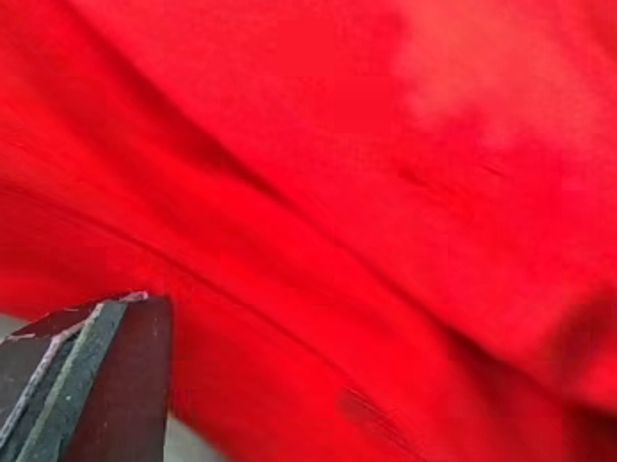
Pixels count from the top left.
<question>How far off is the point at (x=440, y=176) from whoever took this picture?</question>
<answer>10.1 cm</answer>
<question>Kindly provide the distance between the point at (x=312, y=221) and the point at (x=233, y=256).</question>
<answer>1.2 cm</answer>
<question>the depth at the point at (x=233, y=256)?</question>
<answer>9.9 cm</answer>
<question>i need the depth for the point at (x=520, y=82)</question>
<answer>11.0 cm</answer>
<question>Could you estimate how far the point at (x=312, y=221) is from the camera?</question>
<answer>9.9 cm</answer>
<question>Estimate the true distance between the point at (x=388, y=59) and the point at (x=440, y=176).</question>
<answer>2.0 cm</answer>
